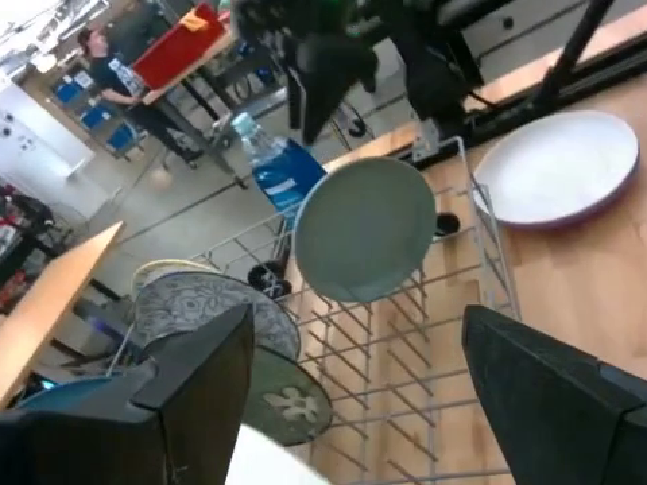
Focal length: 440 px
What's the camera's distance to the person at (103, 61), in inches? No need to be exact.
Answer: 148 in
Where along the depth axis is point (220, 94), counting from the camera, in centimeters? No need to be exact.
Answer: 356 cm
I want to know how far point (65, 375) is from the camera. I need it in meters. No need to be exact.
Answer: 3.02 m
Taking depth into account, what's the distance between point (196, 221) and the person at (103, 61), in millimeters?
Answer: 1631 mm
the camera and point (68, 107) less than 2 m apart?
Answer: nope
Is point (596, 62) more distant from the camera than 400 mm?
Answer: yep
